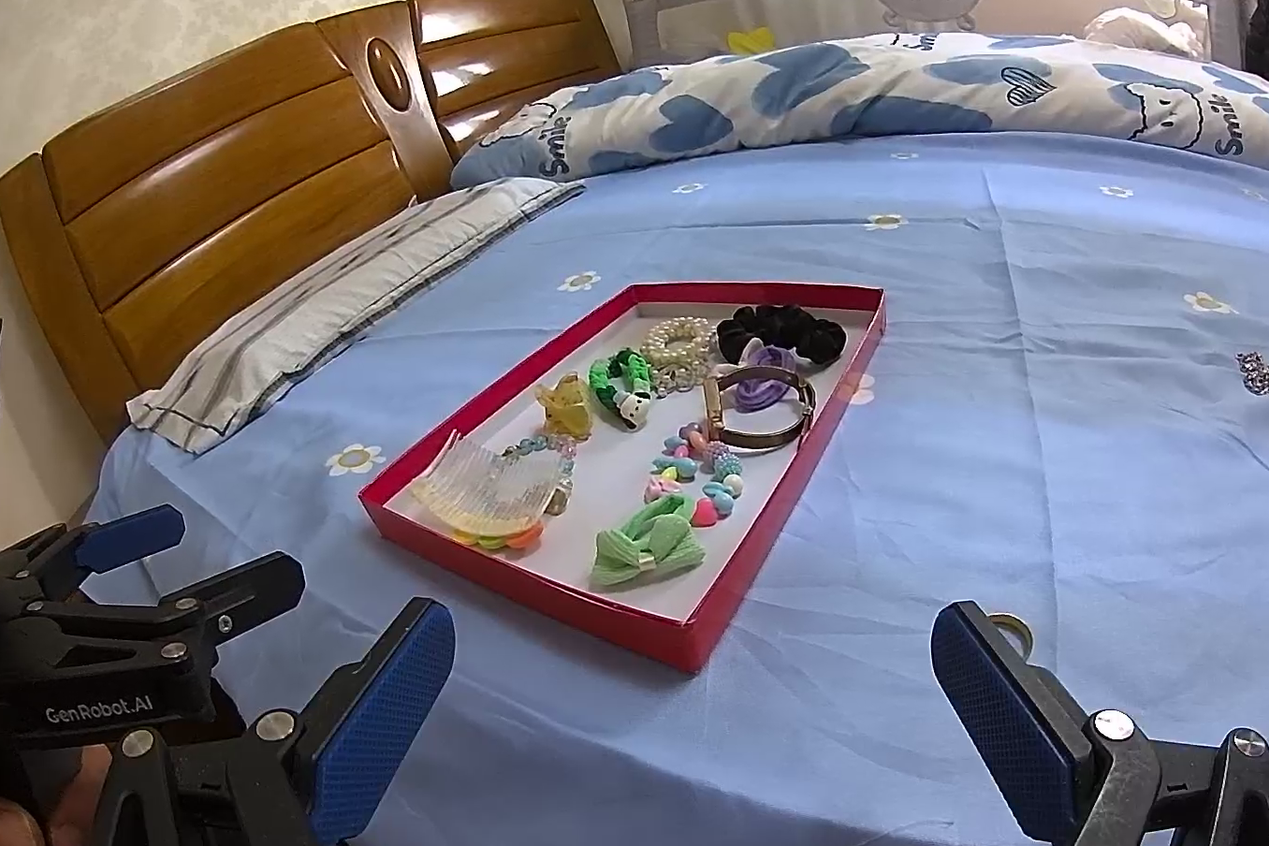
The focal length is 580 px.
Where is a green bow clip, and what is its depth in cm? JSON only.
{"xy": [658, 539], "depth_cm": 23.1}
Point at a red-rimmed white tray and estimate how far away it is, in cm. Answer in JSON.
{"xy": [678, 623], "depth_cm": 17.9}
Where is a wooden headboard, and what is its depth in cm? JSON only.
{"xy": [279, 171], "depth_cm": 80.7}
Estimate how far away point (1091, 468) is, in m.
0.229
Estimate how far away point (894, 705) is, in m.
0.165
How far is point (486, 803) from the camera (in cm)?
16.8
